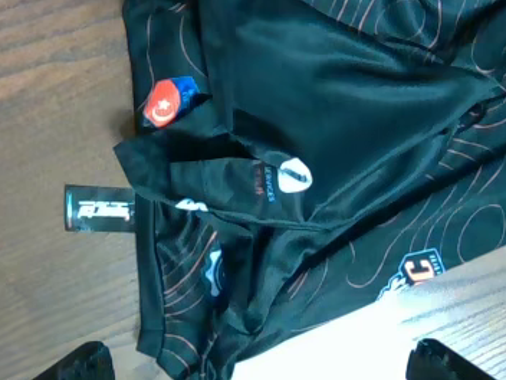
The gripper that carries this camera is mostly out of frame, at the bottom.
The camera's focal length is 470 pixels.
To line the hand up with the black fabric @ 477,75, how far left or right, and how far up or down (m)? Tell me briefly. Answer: I'd say 0.139 m to the right and 0.012 m up.
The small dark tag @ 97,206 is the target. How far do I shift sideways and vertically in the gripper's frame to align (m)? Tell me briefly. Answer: Move 0.111 m to the left and 0.070 m down.
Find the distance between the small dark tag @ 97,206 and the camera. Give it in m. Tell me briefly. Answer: I'd estimate 0.313 m.
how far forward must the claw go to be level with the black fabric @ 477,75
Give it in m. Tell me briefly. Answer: Close to 0.234 m.
